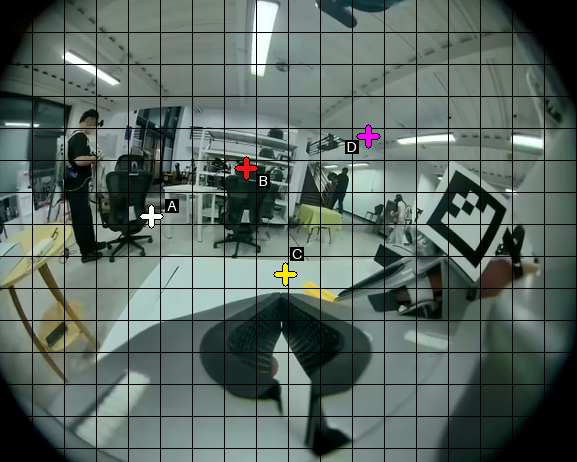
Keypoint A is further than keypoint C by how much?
Approx. 6.1 ft.
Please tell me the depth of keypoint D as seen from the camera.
Approx. 10.7 ft.
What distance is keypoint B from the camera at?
Approx. 4.4 ft.
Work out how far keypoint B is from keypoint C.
Approx. 4.4 ft.
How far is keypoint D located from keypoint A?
Approx. 19.1 ft.
